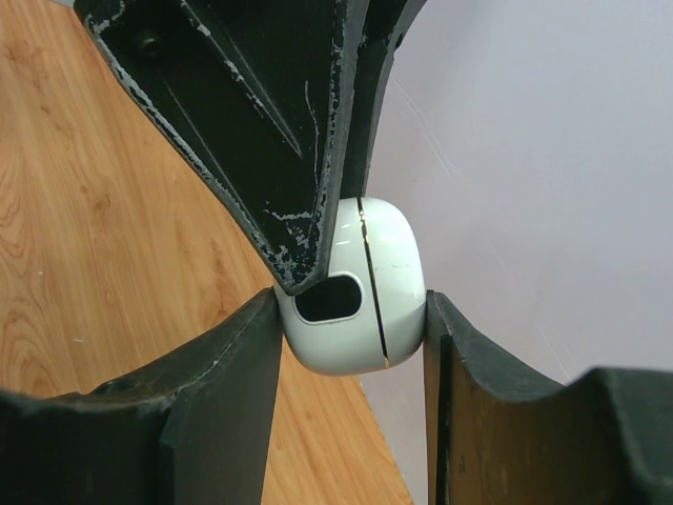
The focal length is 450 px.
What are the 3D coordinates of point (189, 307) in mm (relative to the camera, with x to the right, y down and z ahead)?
(-146, 55, 462)

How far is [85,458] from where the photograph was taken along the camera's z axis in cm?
5.4

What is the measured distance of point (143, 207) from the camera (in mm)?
488

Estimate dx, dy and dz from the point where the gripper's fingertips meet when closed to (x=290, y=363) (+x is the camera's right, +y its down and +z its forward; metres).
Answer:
(-0.054, 0.107, 0.361)

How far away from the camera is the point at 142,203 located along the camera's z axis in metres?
0.489

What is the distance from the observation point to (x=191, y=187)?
55.0 centimetres

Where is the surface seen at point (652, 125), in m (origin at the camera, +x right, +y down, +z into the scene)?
(0.266, -0.107, 0.360)

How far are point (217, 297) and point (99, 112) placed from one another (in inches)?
9.71

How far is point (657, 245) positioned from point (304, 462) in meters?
0.383

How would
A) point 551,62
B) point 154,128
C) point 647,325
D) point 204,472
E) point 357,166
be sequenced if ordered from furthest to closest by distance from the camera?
point 154,128 → point 551,62 → point 647,325 → point 357,166 → point 204,472

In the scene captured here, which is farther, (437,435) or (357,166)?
(357,166)

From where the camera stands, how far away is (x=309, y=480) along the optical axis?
44.9cm

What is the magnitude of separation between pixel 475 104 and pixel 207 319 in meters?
0.354

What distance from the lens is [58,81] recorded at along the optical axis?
1.636 feet

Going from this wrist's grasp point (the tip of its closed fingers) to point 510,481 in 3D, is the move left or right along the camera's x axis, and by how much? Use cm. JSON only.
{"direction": "right", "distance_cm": 1.9}

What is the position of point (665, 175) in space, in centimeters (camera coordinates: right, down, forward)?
(27.5, -6.5, 35.7)

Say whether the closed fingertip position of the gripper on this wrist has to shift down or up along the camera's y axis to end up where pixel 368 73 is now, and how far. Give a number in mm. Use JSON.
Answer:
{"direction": "up", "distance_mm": 73}

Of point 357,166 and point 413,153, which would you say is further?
point 413,153

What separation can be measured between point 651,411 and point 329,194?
0.094 metres

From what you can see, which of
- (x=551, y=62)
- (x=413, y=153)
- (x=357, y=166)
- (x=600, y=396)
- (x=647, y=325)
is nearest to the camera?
(x=600, y=396)

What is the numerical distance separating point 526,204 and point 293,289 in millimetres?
370

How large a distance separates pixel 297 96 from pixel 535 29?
40.4 centimetres

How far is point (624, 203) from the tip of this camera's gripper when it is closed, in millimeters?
342

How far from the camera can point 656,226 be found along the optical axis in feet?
1.190

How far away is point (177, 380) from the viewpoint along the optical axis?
81mm

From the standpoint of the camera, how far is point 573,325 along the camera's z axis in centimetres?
40.8

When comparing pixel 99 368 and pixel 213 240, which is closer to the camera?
pixel 99 368
